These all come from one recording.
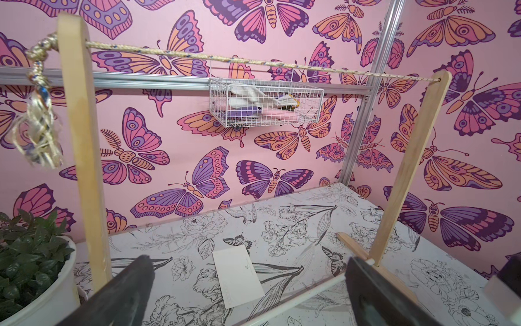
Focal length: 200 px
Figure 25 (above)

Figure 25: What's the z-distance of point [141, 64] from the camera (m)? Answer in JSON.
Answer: {"result_m": 0.438}
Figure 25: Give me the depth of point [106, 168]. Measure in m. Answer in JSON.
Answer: {"result_m": 0.485}
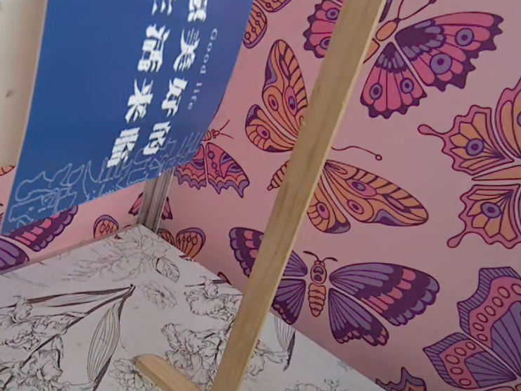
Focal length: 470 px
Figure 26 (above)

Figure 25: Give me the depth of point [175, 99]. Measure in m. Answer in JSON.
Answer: {"result_m": 0.503}
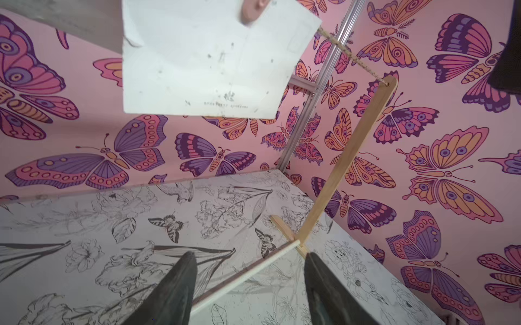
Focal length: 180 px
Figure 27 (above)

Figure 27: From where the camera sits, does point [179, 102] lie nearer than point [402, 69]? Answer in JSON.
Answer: {"result": true}
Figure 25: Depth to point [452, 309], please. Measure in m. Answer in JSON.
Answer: {"result_m": 0.494}
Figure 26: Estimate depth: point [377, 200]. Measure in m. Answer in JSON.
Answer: {"result_m": 0.766}
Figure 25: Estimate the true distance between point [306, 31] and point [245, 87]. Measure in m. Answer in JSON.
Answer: {"result_m": 0.304}
